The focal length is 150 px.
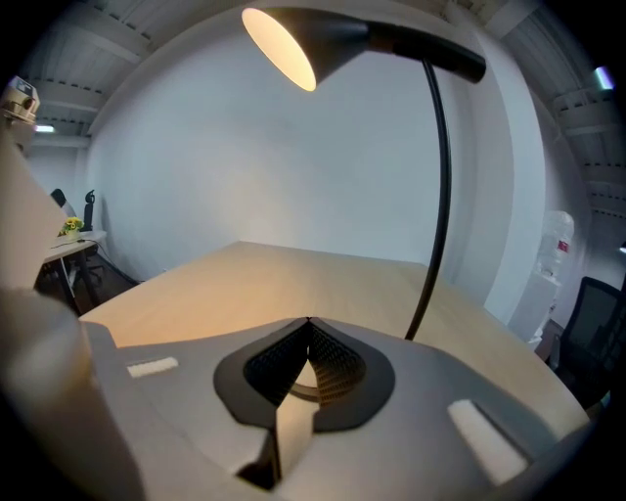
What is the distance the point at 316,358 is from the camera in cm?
8.6

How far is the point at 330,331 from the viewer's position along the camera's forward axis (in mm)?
80

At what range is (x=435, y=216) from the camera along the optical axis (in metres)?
0.521

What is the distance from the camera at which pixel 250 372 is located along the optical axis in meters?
0.049

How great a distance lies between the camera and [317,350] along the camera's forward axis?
86 millimetres

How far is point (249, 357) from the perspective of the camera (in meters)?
0.052

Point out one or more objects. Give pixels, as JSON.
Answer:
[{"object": "shade", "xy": [281, 44]}]
